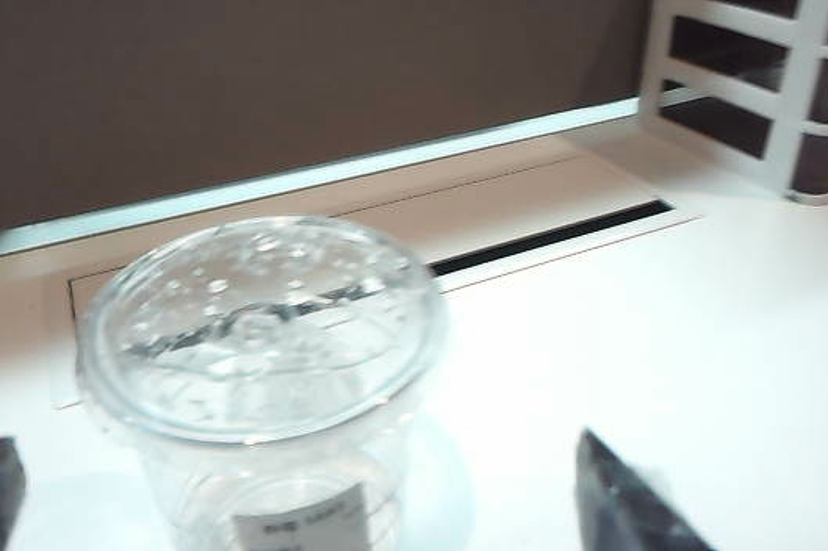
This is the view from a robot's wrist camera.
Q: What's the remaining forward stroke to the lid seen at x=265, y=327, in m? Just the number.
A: 0.074
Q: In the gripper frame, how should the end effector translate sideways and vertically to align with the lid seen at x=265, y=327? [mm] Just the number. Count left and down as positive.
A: (16, 41)
